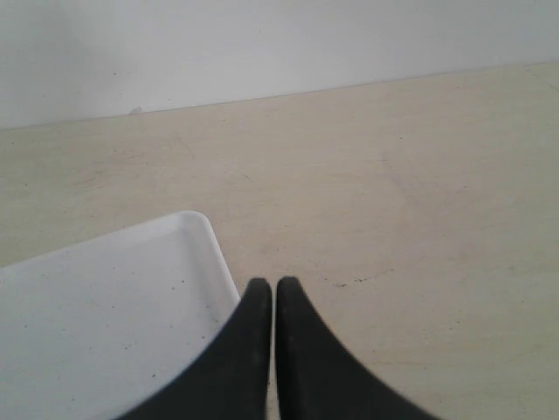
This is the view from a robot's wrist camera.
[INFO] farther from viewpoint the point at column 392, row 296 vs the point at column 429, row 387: The point at column 392, row 296
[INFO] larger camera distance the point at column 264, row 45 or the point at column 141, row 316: The point at column 264, row 45
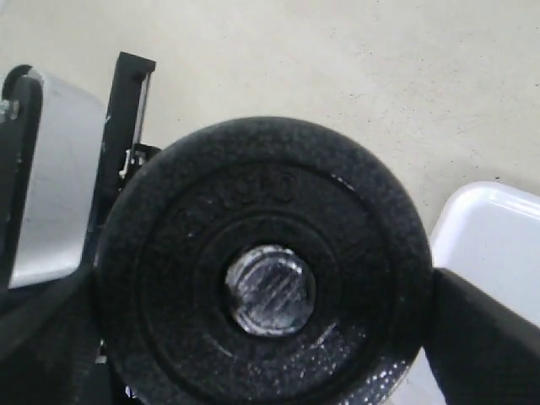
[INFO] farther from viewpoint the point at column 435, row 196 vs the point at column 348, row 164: The point at column 435, row 196
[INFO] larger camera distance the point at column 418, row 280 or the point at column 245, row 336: The point at column 418, row 280
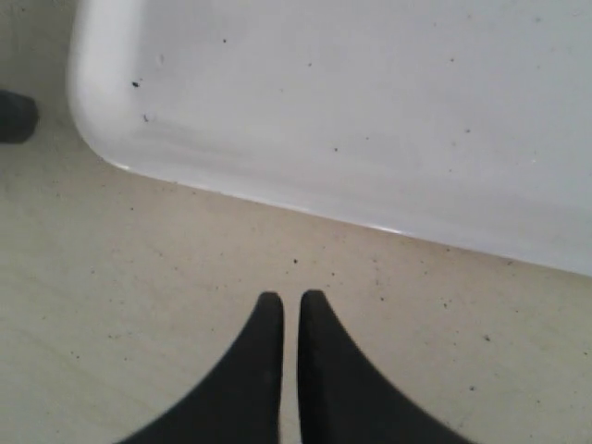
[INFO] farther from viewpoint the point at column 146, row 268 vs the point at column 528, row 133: The point at column 146, row 268
